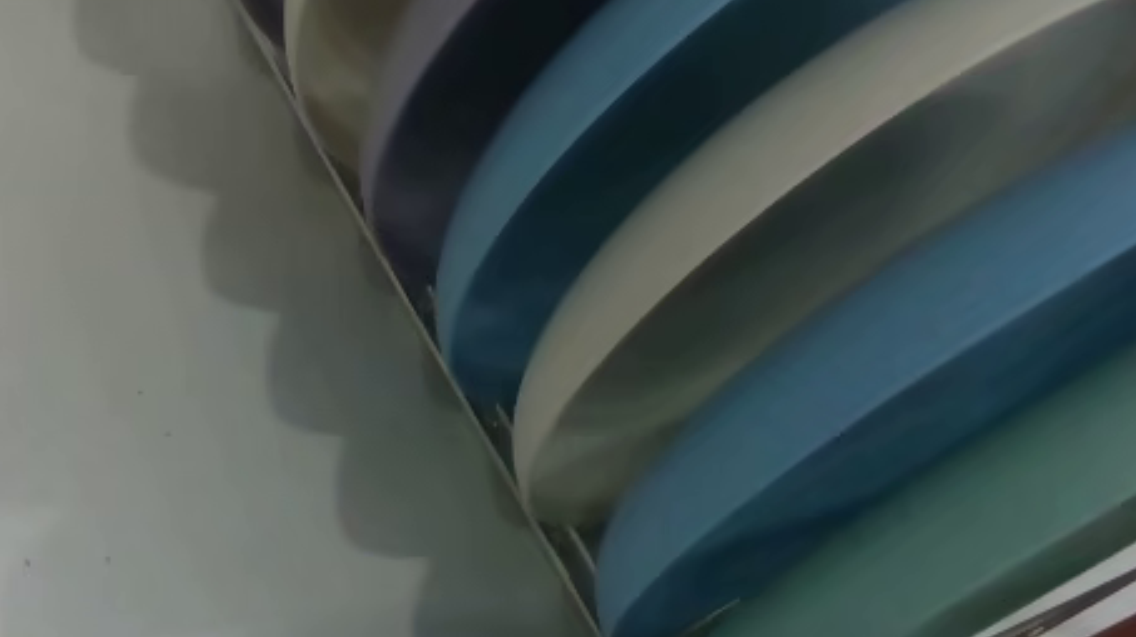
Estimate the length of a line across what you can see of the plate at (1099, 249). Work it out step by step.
Actual size ≈ 3.2 cm
Edge pixels: (872, 278), (972, 435)
Size in the image = sqrt((972 - 872)^2 + (435 - 278)^2) = 186 px
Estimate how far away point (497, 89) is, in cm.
30.0
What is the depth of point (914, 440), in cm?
25.9
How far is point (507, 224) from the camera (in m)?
0.29
